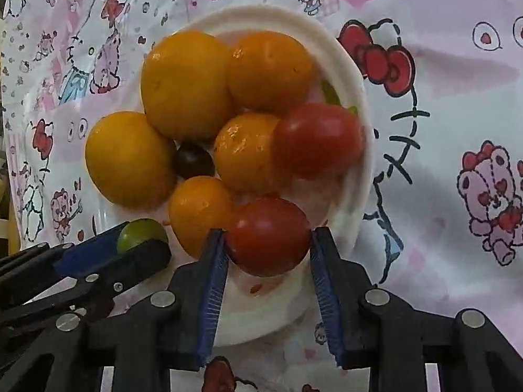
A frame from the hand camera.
What would you say the width of the red tomato seen at [268, 239] is? Answer: Looks like 0.031 meters.
How far does the red tomato seen at [268, 239] lie from the point of view of this shot? Answer: 0.110 meters from the camera.
